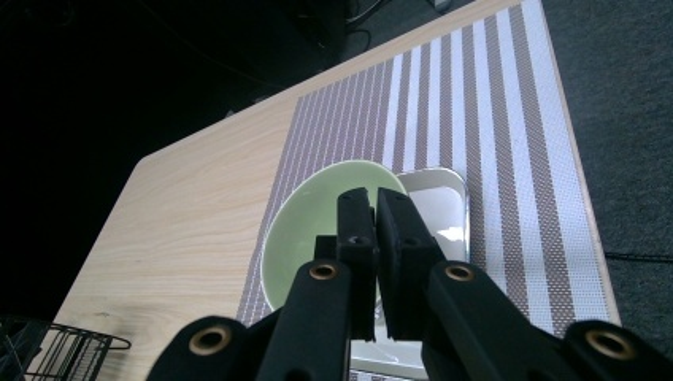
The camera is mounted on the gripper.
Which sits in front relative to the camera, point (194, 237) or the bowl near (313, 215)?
The bowl near (313, 215), it seems.
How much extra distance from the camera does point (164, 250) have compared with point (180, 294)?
Close to 8.1 centimeters.
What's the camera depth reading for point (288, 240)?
It's roughly 27.5 centimeters from the lens.
